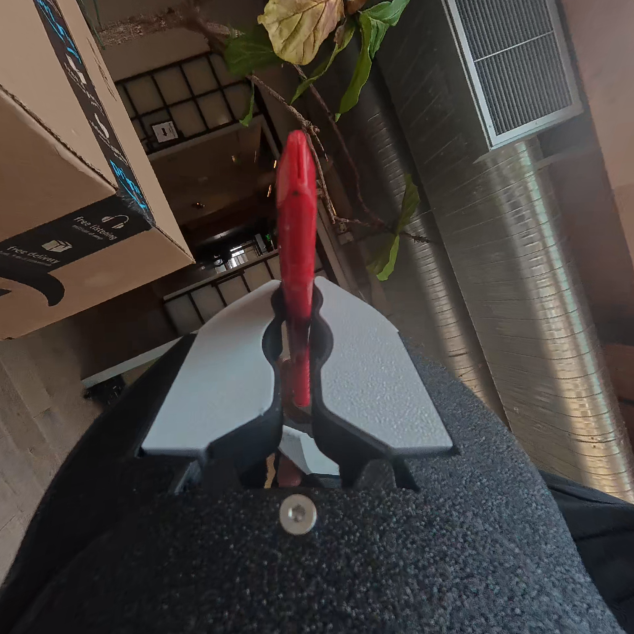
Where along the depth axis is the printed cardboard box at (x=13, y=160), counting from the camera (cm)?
About 14.7 cm
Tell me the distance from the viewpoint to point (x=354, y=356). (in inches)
About 3.4 in
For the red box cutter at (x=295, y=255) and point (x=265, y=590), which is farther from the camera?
The red box cutter at (x=295, y=255)
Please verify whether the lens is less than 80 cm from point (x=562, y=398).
No
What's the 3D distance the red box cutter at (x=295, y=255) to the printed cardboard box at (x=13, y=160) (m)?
About 0.175 m
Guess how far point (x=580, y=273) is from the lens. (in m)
About 1.757 m
